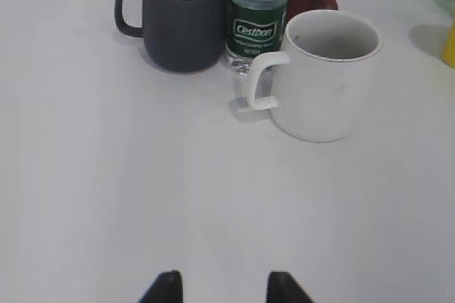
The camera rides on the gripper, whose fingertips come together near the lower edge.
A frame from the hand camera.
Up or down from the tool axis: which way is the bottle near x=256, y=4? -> It's up.
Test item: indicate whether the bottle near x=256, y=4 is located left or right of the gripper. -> Hmm, right.
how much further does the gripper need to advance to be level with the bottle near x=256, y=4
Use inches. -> 13.9 in ahead.
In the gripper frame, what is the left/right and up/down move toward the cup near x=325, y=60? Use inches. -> It's 3.4 in right and 1.4 in up.
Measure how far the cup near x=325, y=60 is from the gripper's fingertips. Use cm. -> 28.5 cm from the fingertips.
